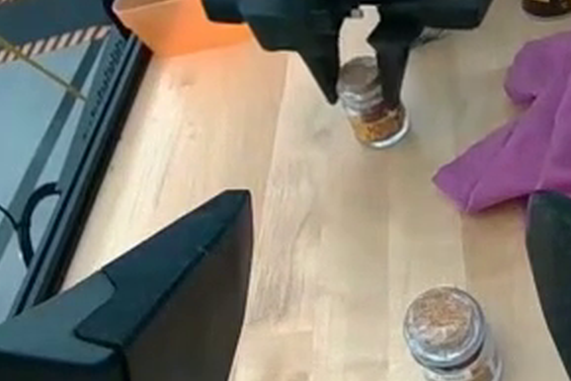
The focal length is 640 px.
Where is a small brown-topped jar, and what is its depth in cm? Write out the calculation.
Pixel: (378, 117)
Edges: (345, 66), (393, 143)
Span in pixels = sqrt((393 - 345)**2 + (143 - 66)**2) = 91 px
Physical span ~ 6.7 cm
Depth = focal length * physical span / span in pixels = 640 * 6.7 / 91 = 47.1 cm
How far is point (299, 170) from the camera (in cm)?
47.9
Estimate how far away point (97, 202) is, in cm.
52.8
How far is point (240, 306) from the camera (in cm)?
9.5
